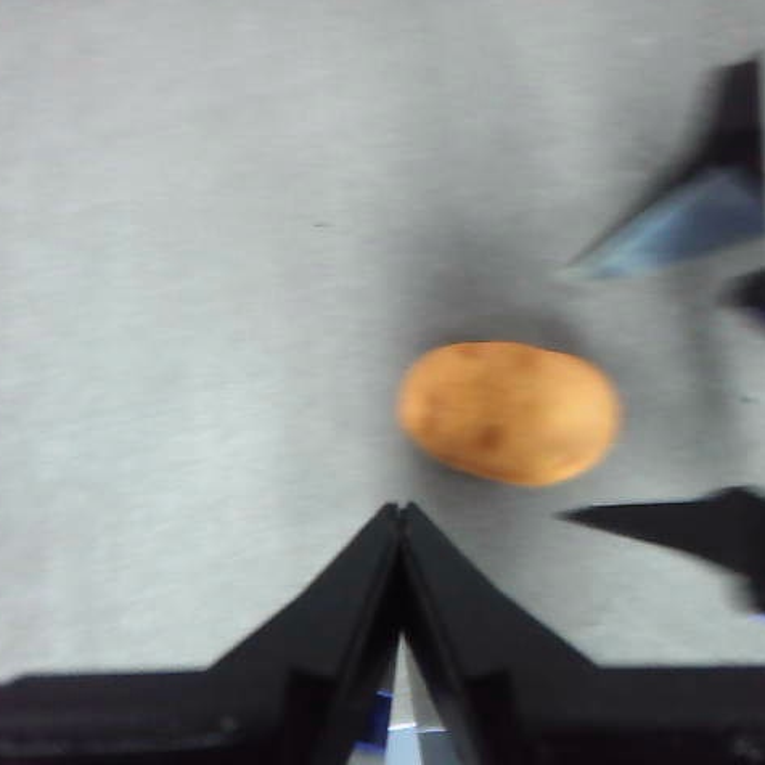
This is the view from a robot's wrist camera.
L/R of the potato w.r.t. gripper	right
